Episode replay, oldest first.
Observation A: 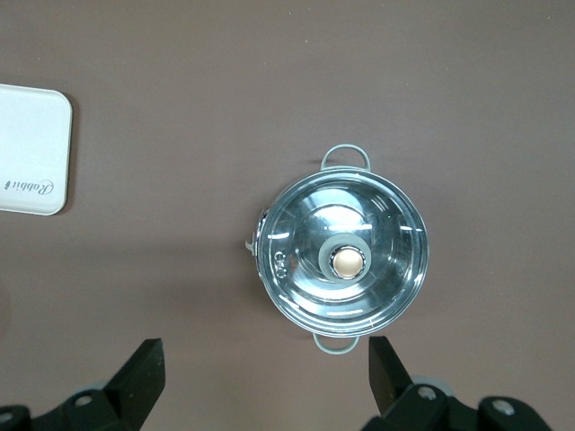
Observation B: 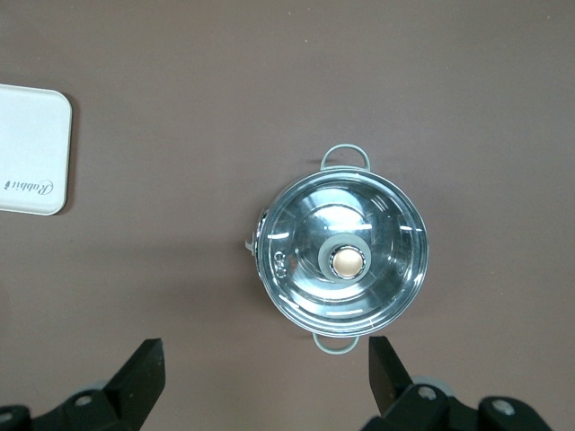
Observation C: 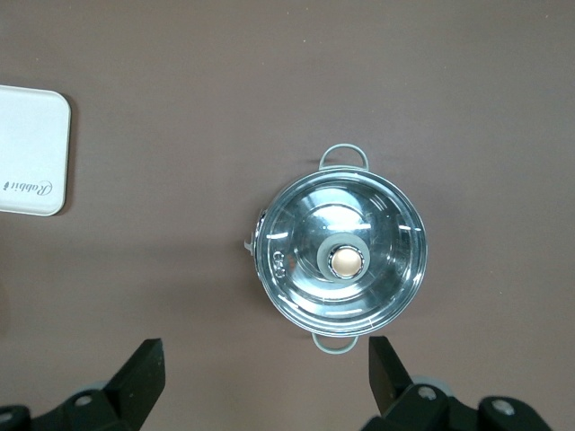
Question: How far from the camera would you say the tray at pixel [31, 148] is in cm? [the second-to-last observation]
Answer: Somewhere near 60.8 centimeters.

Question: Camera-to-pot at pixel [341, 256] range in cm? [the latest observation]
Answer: It's about 44.7 centimeters away.

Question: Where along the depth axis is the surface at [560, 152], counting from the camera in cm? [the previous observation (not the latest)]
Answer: 59.8 centimeters, roughly.

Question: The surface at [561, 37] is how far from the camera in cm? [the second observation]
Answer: Depth: 58.5 centimeters.

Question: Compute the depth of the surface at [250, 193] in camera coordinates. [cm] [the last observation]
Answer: Roughly 61.3 centimeters from the viewpoint.

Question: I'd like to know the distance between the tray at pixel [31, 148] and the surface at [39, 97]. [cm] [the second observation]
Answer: Looks like 9.0 centimeters.

